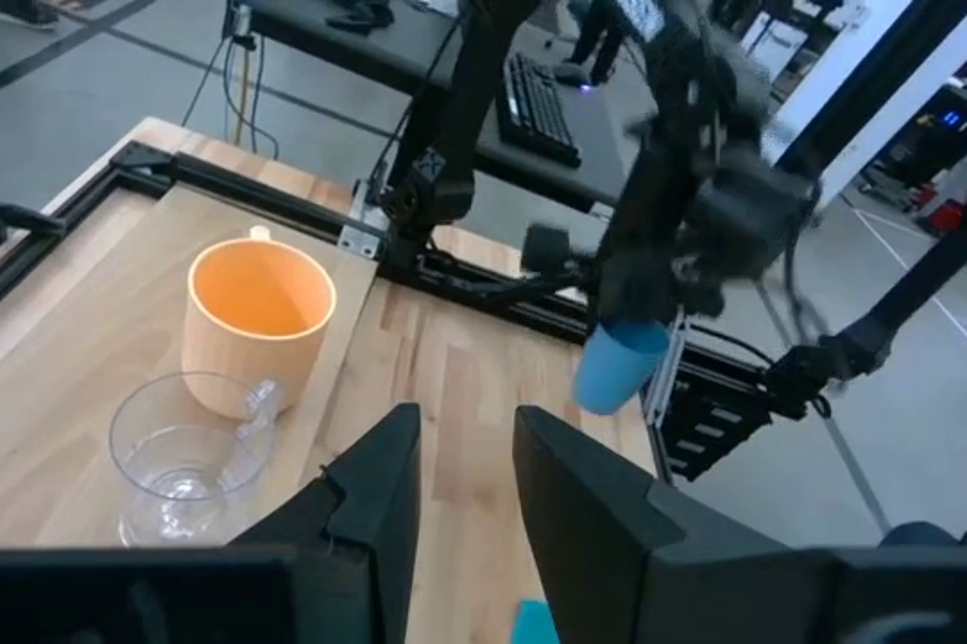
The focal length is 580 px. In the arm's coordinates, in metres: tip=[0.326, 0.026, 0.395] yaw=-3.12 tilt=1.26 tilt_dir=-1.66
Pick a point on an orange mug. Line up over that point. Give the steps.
Orange mug: at (262, 288)
Spot straight below the gripper: below the image
Offset right in the image: about -0.063 m
Offset up in the image: about 0.234 m
Image right, in the arm's axes = (cos(yaw), sin(yaw)) = (cos(-3.12), sin(-3.12)) = (-1.000, -0.022)
Image up, in the arm's axes = (-sin(yaw), cos(yaw)) = (0.022, -1.000)
Move = offset right * image right + offset up * image up = -0.063 * (-1.000, -0.022) + 0.234 * (0.022, -1.000) = (0.068, -0.233) m
Target = tip + move = (0.326, 0.026) + (0.068, -0.233) = (0.394, -0.207) m
Length of the move = sqrt(0.068^2 + (-0.233)^2) = 0.243 m
Already lined up (within 0.02 m)? 0.243 >= 0.02, so no
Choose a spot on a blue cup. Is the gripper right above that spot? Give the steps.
Blue cup: at (624, 351)
Spot straight below the gripper: below the image
Offset right in the image: about 0.241 m
Offset up in the image: about 0.307 m
Image right, in the arm's axes = (cos(yaw), sin(yaw)) = (cos(-3.12), sin(-3.12)) = (-1.000, -0.022)
Image up, in the arm's axes = (-sin(yaw), cos(yaw)) = (0.022, -1.000)
Move = offset right * image right + offset up * image up = 0.241 * (-1.000, -0.022) + 0.307 * (0.022, -1.000) = (-0.234, -0.312) m
Target = tip + move = (0.326, 0.026) + (-0.234, -0.312) = (0.092, -0.286) m
Length of the move = sqrt((-0.234)^2 + (-0.312)^2) = 0.390 m
Lined up (within 0.02 m)? 0.390 >= 0.02, so no
